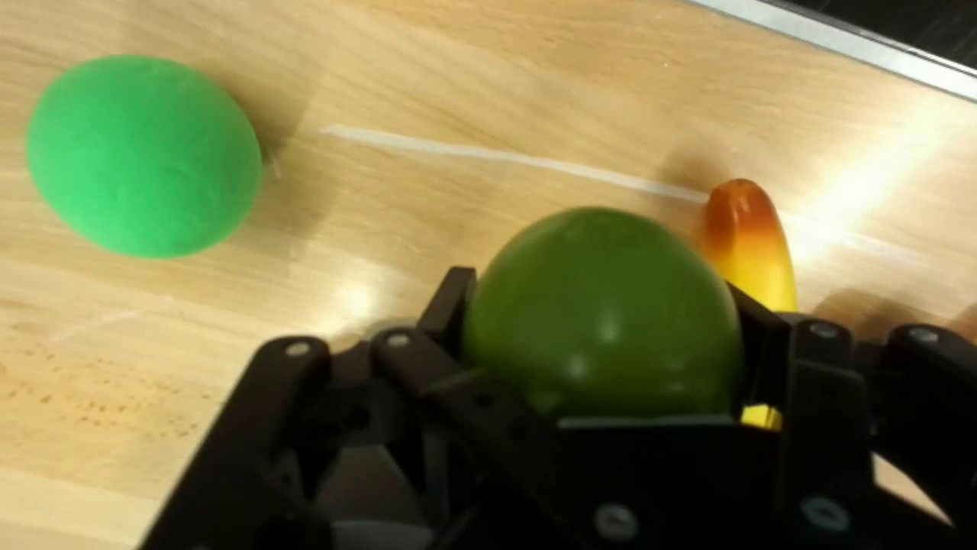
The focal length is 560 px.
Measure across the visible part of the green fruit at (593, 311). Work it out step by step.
Physical span ≈ 6.0 cm
Endpoints: (467, 311), (737, 313)
Span in pixels = √((737 - 467)² + (313 - 311)²) = 270 px
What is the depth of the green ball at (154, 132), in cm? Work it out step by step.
Physical span ≈ 5.6 cm
Endpoints: (102, 245), (185, 66)
Span in pixels = √((185 - 102)² + (245 - 66)²) = 197 px
Depth = focal length × physical span / span in pixels = 560 × 5.6 / 197 = 15.9 cm
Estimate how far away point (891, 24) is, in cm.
17.4
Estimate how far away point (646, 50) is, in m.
0.182
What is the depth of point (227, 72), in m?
0.189
